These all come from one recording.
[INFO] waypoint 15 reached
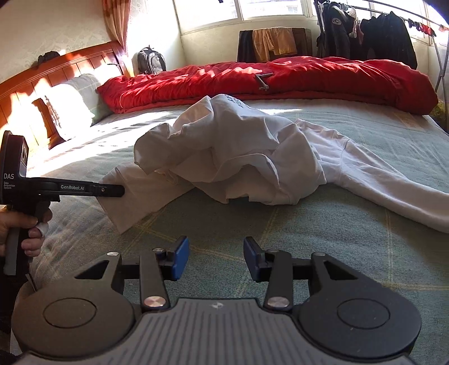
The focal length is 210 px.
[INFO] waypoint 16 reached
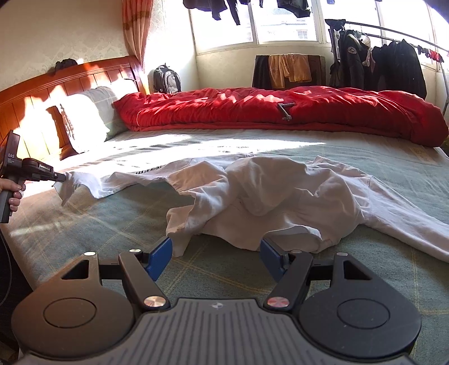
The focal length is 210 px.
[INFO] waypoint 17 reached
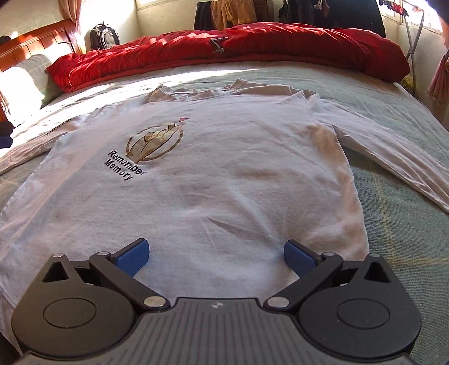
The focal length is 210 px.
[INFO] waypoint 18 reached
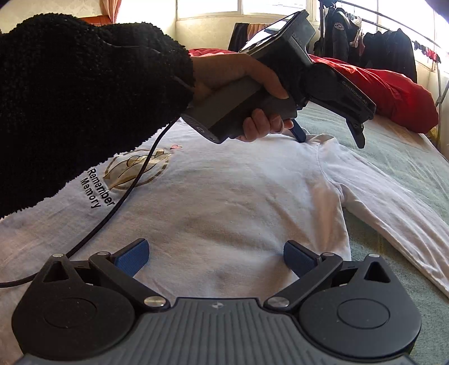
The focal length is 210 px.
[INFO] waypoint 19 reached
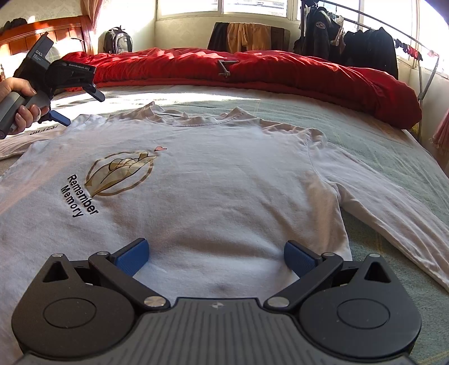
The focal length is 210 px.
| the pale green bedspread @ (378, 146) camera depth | 337 mm |
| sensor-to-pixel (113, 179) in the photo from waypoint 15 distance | 276 mm |
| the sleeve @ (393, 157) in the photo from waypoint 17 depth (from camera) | 192 mm |
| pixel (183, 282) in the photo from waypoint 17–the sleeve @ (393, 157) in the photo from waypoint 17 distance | 273 mm |
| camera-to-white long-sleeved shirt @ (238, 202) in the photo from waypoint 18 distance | 184 mm |
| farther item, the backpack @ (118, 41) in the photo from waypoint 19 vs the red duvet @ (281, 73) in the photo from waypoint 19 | the backpack |
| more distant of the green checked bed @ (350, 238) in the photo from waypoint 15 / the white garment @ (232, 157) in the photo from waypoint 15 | the white garment |
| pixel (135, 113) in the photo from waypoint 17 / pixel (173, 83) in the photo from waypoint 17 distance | 199 mm |
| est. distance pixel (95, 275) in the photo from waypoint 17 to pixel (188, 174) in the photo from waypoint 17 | 146 mm |
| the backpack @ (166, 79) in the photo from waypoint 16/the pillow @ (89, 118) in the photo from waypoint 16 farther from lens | the backpack |
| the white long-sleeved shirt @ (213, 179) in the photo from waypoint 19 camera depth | 200 mm |
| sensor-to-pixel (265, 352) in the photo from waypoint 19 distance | 37 mm |
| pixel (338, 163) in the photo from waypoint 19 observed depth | 240 mm |
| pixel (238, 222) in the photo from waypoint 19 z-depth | 160 mm |
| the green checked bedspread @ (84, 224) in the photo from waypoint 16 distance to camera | 378 mm |
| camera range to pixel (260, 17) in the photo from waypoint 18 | 1631 mm |
